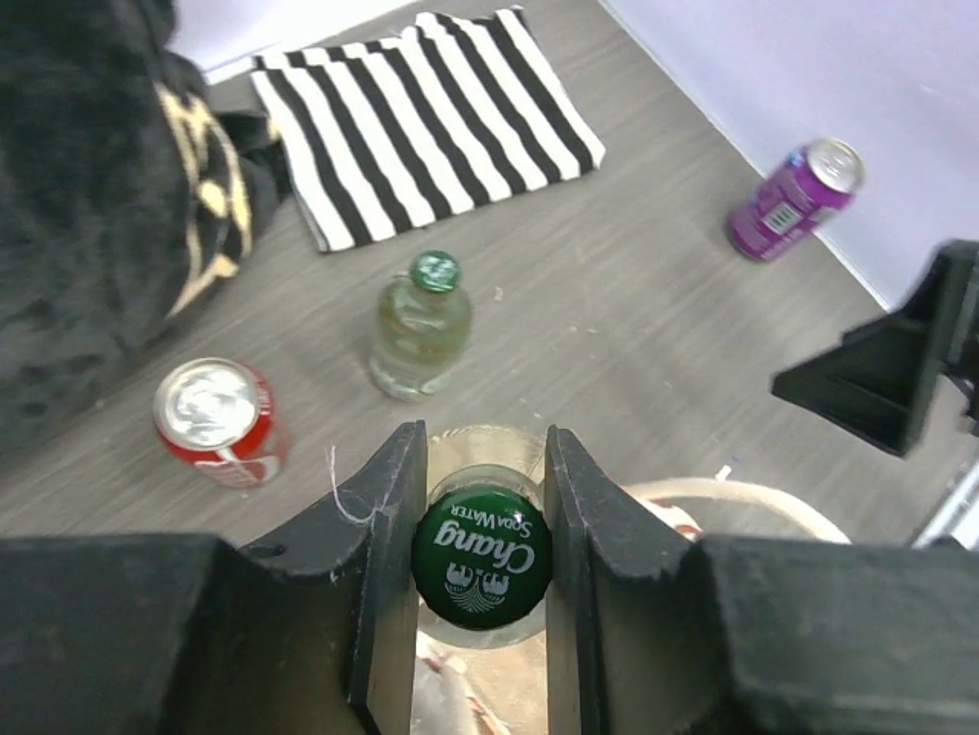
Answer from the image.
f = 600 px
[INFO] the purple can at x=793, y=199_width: 6.1 cm
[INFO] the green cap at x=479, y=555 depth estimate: 10.6 cm
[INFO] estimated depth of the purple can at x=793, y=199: 51.3 cm
